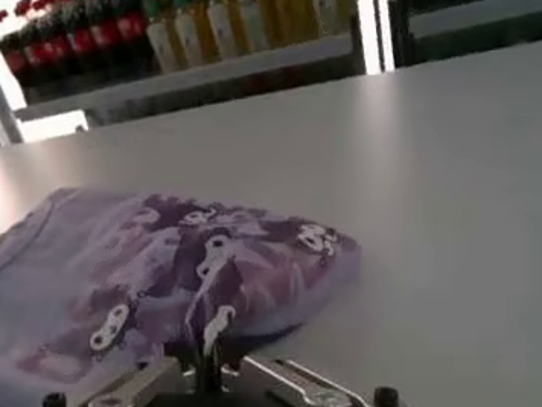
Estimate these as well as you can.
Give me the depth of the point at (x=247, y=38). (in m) It's about 1.097 m away.
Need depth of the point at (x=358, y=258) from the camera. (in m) Looks like 0.284 m.
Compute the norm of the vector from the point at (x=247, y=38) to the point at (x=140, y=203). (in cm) 82.9 cm
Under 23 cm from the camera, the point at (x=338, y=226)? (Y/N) N
